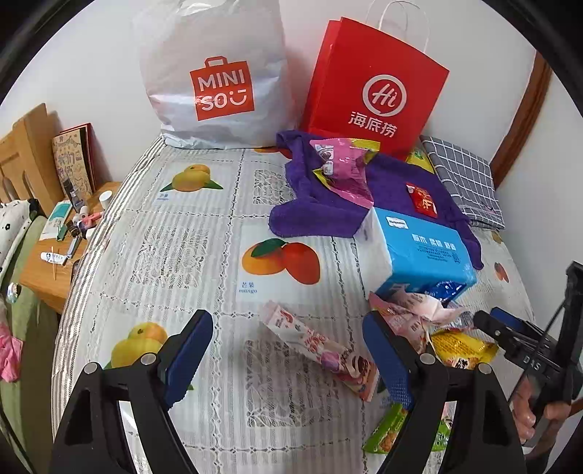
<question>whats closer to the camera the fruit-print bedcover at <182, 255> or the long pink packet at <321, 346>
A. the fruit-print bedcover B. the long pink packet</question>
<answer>B</answer>
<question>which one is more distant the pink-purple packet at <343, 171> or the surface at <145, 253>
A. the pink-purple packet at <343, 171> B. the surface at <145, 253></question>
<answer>A</answer>
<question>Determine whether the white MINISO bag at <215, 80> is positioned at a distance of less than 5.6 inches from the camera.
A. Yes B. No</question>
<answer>B</answer>
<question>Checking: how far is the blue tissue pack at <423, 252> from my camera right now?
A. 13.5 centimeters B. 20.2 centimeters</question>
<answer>B</answer>
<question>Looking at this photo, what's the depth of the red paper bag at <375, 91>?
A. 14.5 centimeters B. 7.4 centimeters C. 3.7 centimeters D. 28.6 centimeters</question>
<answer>D</answer>
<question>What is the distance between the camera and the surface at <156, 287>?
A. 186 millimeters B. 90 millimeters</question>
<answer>A</answer>
